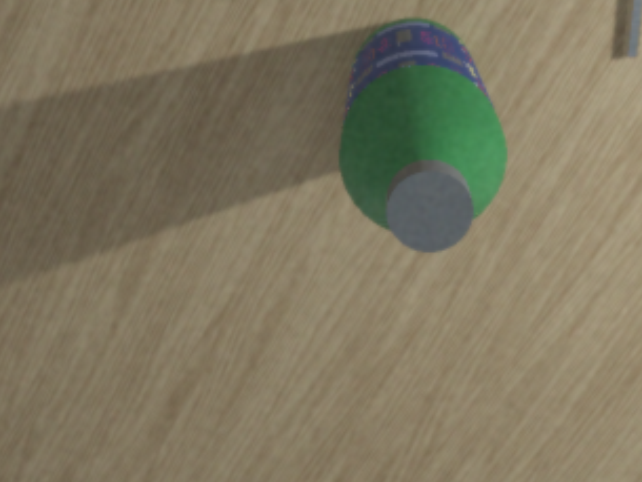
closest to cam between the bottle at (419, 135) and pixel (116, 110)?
the bottle at (419, 135)
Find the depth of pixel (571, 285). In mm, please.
541 mm
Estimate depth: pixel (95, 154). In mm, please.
529 mm
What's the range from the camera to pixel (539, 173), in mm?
516 mm
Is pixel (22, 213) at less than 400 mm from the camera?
nope
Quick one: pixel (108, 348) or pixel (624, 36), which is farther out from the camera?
pixel (108, 348)
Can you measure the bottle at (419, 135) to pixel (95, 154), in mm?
251 mm
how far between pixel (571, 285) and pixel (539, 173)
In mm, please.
74 mm
